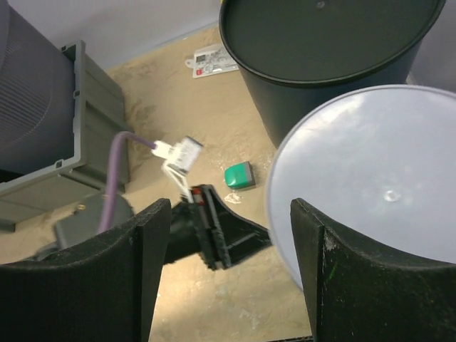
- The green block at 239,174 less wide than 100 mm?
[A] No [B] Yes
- [B] Yes
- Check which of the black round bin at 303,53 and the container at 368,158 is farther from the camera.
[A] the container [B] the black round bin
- [B] the black round bin
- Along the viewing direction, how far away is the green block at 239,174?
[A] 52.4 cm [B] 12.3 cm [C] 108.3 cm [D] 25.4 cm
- [A] 52.4 cm
